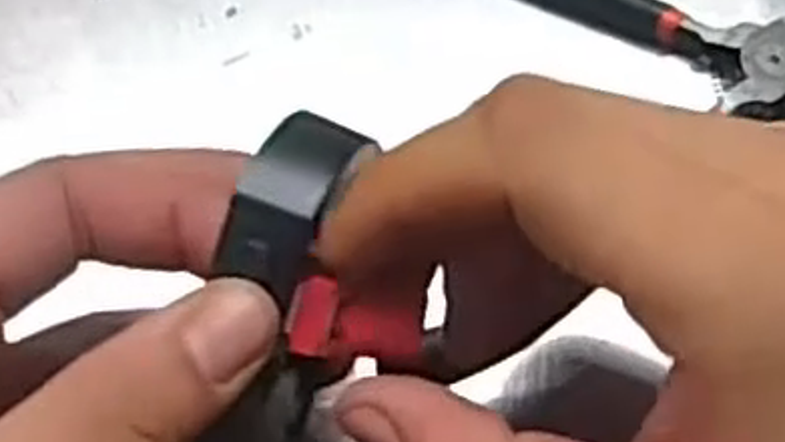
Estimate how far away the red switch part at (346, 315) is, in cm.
23.2
